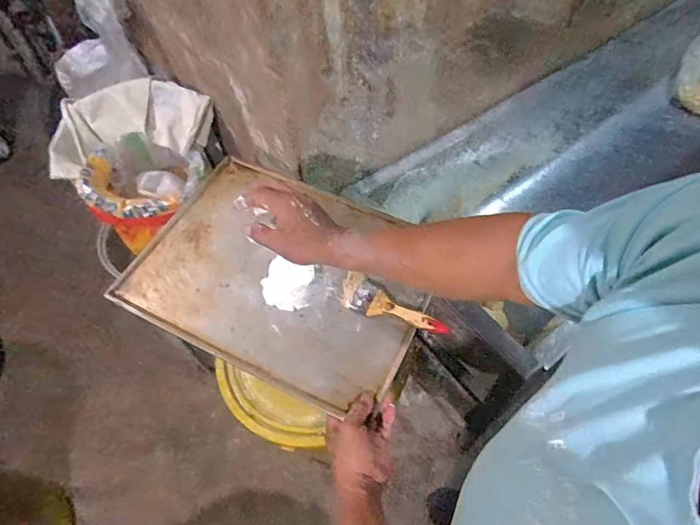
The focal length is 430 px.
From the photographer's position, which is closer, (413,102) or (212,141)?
(413,102)

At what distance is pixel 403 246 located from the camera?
1.650ft

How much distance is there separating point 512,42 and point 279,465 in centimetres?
140.4

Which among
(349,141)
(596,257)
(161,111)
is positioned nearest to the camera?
(596,257)

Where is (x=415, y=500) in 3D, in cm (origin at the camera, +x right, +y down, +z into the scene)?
(20.5, 73.3, 130.1)

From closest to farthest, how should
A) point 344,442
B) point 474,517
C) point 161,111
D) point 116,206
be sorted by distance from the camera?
point 474,517 → point 344,442 → point 116,206 → point 161,111

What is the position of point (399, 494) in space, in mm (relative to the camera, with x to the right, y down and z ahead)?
(156, 716, 1305)

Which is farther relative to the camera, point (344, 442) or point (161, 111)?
point (161, 111)

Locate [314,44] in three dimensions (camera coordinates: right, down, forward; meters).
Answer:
(-0.055, -0.347, 0.684)

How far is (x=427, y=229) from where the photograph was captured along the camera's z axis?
1.645 feet

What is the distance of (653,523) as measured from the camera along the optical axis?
185 millimetres

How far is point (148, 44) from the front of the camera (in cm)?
139.2

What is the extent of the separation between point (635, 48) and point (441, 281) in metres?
1.267

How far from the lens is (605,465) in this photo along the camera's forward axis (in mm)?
228

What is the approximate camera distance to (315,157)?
859mm

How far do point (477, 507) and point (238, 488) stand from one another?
4.049ft

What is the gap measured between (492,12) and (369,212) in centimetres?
54.2

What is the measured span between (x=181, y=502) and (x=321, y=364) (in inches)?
44.25

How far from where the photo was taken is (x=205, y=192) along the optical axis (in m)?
0.791

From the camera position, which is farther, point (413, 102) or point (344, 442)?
point (413, 102)

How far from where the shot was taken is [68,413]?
1535 mm

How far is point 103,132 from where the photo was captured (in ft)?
3.768

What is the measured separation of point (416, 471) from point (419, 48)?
1.183 m
